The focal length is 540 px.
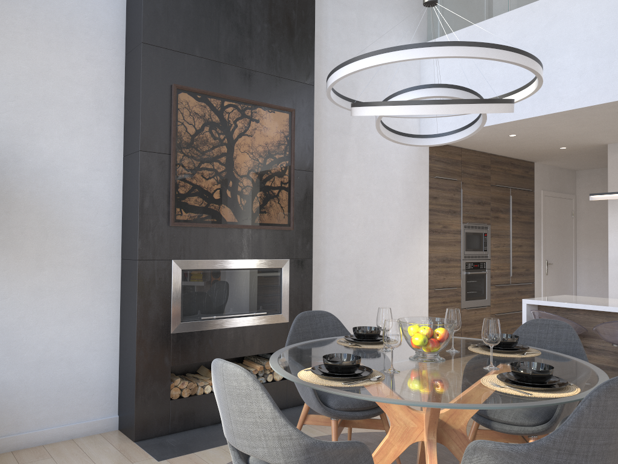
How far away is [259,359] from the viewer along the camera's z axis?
4.28 m

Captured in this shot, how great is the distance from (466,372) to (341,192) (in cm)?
305

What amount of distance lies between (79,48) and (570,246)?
7.09 m

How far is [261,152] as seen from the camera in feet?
13.7

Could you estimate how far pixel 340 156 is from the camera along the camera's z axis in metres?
5.14

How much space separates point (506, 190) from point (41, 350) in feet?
18.5

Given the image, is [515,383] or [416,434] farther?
[416,434]

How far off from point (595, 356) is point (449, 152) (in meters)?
2.69

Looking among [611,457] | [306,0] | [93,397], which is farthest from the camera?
[306,0]

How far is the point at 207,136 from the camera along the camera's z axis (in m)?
3.89

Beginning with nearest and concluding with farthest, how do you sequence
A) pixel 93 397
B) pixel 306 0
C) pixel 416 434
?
pixel 416 434, pixel 93 397, pixel 306 0

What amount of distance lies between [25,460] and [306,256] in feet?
7.87

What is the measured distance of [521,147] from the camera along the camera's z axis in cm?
631

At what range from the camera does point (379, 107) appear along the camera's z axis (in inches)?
91.6

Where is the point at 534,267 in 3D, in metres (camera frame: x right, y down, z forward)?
(3.08, 0.49, 7.31)

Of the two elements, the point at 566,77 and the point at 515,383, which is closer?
the point at 515,383

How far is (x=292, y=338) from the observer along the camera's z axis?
3.26 m

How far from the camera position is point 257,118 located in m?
4.16

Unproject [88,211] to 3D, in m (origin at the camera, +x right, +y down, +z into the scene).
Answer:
(-1.52, -0.14, 3.69)

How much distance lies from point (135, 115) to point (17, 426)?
7.09ft

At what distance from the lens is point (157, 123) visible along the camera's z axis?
368 cm

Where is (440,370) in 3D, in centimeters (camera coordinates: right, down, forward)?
(57, 60, 233)

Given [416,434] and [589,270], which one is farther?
[589,270]
